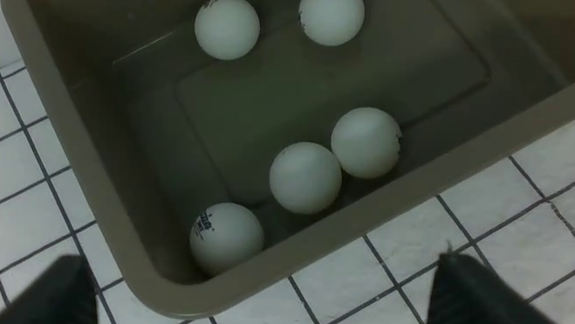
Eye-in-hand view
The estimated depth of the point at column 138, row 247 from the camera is 35.4 cm.
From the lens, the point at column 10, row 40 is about 48.2 cm away.
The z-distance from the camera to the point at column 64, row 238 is 45.2 cm.
